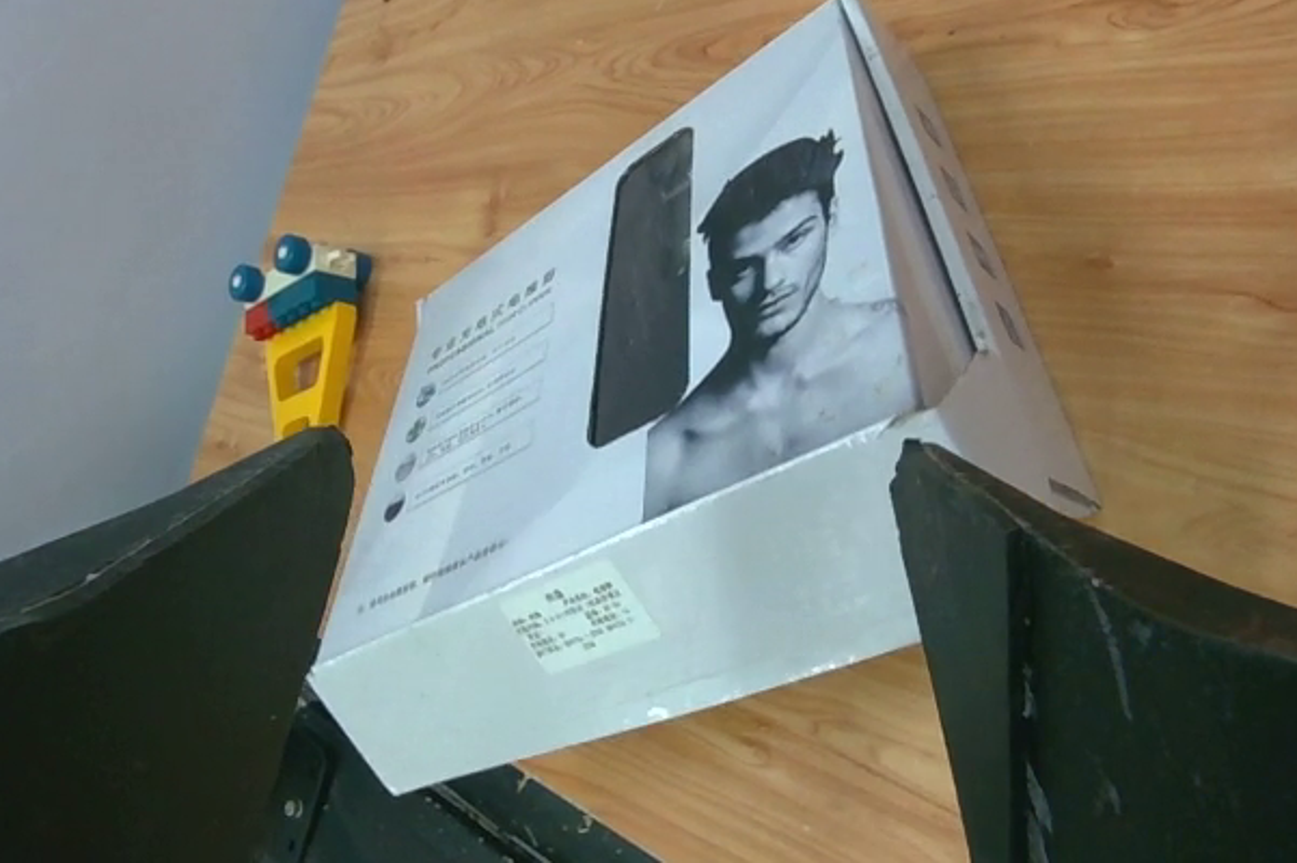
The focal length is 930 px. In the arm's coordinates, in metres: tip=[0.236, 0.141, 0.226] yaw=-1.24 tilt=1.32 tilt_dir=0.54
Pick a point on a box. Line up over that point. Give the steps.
Box: pixel (736, 322)
Going straight down, the gripper lands at: (1059, 573)
Gap right in the image ≈ -0.053 m
Gap up in the image ≈ 0.072 m
Image right, in the arm's axes = (cos(yaw), sin(yaw)) = (cos(-1.24), sin(-1.24)) = (0.325, -0.946)
Image up, in the arm's axes = (-sin(yaw), cos(yaw)) = (0.946, 0.325)
Move = gap right · image right + gap up · image up = -0.053 · (0.325, -0.946) + 0.072 · (0.946, 0.325) = (0.051, 0.074) m
New position = tip + move = (0.236, 0.141) + (0.051, 0.074) = (0.287, 0.215) m
Length of the move = √(0.051² + 0.074²) = 0.090 m
Lined up before moving (within 0.02 m)? 0.090 ≥ 0.02, so no
